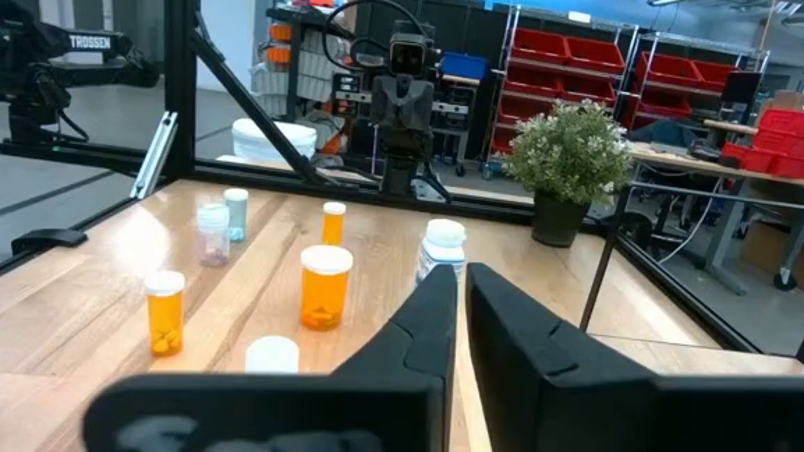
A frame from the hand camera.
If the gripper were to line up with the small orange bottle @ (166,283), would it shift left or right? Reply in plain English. Going by the photo, left.
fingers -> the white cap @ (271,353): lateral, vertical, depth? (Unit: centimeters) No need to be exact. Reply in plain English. Travel 10 centimeters left, 13 centimeters down and 13 centimeters forward.
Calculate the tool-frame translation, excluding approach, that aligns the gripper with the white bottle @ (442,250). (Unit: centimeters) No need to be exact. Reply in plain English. The alignment correction needed for the white bottle @ (442,250) in the tool frame is 2 centimeters right and 15 centimeters down.
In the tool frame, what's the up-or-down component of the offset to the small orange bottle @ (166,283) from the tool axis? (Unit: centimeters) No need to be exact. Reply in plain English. 11 centimeters down in the wrist view.
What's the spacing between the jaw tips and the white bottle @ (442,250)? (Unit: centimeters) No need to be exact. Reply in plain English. 35 centimeters.
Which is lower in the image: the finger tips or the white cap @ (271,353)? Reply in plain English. The white cap @ (271,353) is lower in the image.
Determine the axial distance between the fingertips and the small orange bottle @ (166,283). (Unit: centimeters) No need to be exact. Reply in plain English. Around 19 centimeters to go.
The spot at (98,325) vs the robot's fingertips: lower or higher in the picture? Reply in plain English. The spot at (98,325) is lower in the picture.
